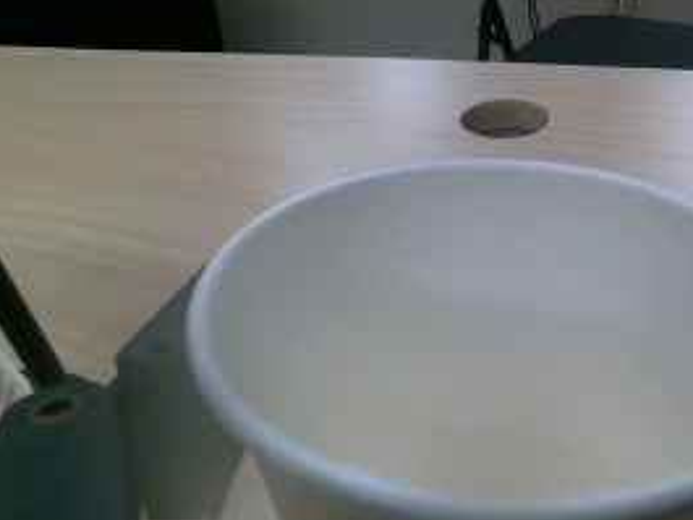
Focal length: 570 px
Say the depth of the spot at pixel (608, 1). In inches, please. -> It's 47.0 inches away.
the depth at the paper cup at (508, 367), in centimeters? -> 9.5 centimeters, roughly.
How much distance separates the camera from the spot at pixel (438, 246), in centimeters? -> 9.5 centimeters from the camera.
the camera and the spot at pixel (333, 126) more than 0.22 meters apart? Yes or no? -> yes
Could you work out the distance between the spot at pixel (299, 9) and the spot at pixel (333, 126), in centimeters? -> approx 138.7 centimeters
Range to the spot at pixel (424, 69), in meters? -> It's roughly 0.378 meters from the lens.
